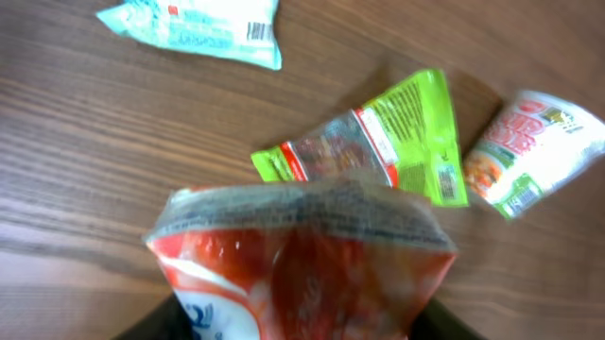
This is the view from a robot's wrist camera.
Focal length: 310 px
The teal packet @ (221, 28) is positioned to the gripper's left.
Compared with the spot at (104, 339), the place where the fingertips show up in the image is higher.
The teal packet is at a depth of 19.4 cm.
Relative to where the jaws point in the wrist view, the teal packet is 6.8 cm up.
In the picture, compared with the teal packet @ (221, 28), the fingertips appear lower.
